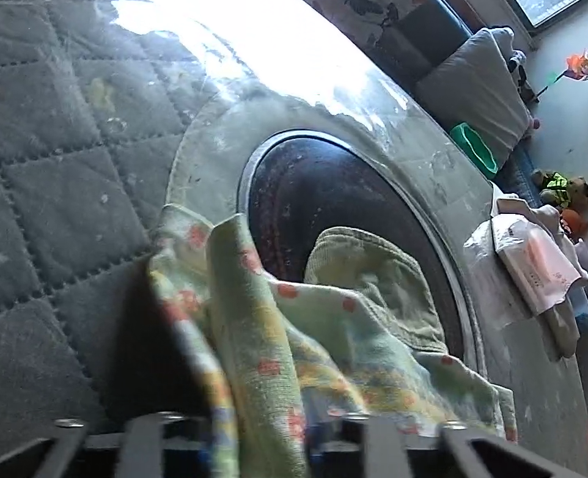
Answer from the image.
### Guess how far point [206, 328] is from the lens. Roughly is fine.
About 0.16 m.

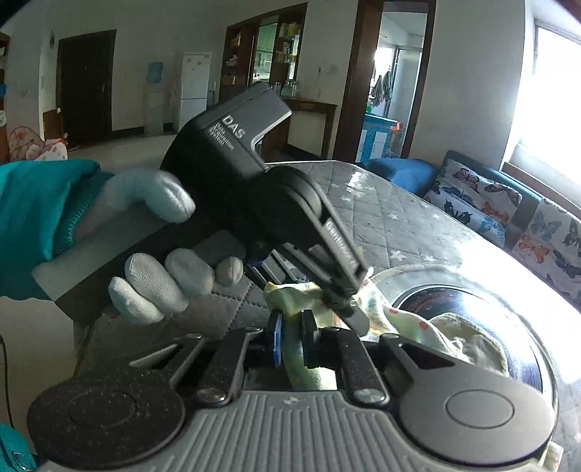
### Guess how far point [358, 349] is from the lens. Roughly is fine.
About 0.08 m.

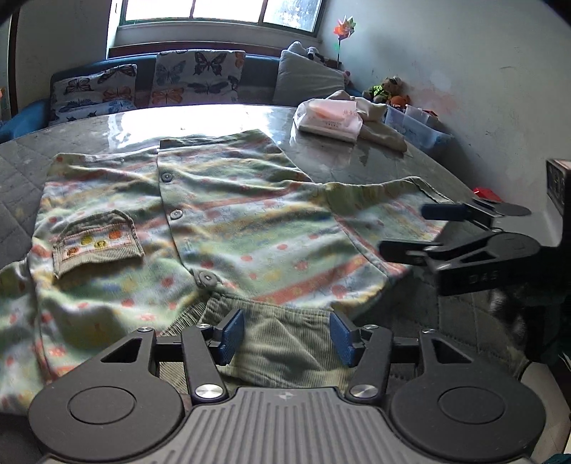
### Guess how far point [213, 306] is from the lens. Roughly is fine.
About 0.17 m.

